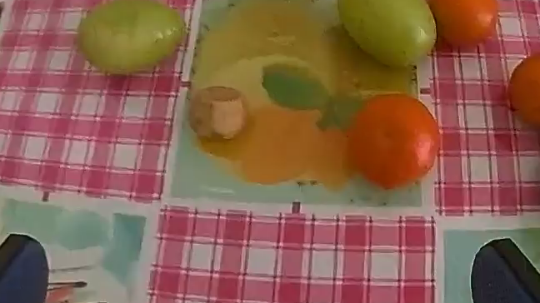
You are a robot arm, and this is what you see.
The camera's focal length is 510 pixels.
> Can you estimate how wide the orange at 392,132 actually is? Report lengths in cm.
About 3.8 cm.
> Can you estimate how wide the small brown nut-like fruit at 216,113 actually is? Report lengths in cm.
About 2.6 cm.
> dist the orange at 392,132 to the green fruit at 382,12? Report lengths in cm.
About 5.8 cm.
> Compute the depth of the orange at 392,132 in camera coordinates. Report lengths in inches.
About 8.0 in.
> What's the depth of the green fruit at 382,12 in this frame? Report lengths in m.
About 0.226 m.
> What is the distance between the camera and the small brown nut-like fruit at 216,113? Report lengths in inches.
About 8.9 in.
